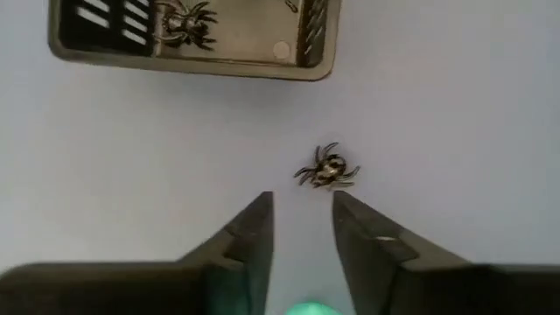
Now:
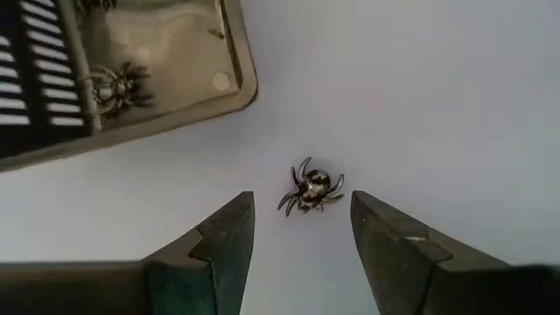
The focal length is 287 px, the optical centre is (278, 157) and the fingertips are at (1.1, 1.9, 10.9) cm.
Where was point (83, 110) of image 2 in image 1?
[149, 32]
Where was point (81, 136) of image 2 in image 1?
[141, 54]
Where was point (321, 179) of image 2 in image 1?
[337, 164]
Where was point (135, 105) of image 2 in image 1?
[195, 43]
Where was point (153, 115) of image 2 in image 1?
[211, 58]
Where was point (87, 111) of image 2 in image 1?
[152, 34]
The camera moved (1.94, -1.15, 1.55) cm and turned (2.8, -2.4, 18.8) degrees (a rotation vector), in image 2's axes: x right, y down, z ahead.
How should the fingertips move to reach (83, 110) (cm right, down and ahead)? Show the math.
In image 1: (149, 32)
Lens distortion: small
Without the rotation = (149, 32) rotated by (-2.8, 2.4, -18.8) degrees = (135, 95)
Disparity in x = 135 - 83 = 52 px
Pixels from centre = 135 - 278 = -143 px
Depth = (focal length × move right - pixels from centre × move ahead) / disparity = (287 × 1.94 - (-143) × 1.55) / 52 = (556.78 - (-221.65)) / 52 = 778.43 / 52 = 15.0 cm
Right of the camera = (x - centre x) × depth / focal length = (83 - 278) × 15.0 / 287 = -10.2 cm
Down from the camera = (y - centre y) × depth / focal length = (110 - 157) × 15.0 / 287 = -2.5 cm
Offset = (right, down, depth) - fingertips = (-10.2, -2.5, 15.0) - (1.1, 1.9, 10.9) = (-11.3, -4.4, 4.1) cm
If I closed now, would that point be between the fingertips? no
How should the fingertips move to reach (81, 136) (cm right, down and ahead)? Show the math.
In image 1: (141, 54)
Lens distortion: small
Without the rotation = (141, 54) rotated by (-2.8, 2.4, -18.8) degrees = (134, 117)
Disparity in x = 134 - 81 = 53 px
Pixels from centre = 134 - 278 = -144 px
Depth = (focal length × move right - pixels from centre × move ahead) / disparity = (287 × 1.94 - (-144) × 1.55) / 53 = (556.78 - (-223.2)) / 53 = 779.98 / 53 = 14.7 cm
Right of the camera = (x - centre x) × depth / focal length = (81 - 278) × 14.7 / 287 = -10.1 cm
Down from the camera = (y - centre y) × depth / focal length = (136 - 157) × 14.7 / 287 = -1.1 cm
Offset = (right, down, depth) - fingertips = (-10.1, -1.1, 14.7) - (1.1, 1.9, 10.9) = (-11.2, -3.0, 3.8) cm
If I closed now, would that point be between the fingertips? no
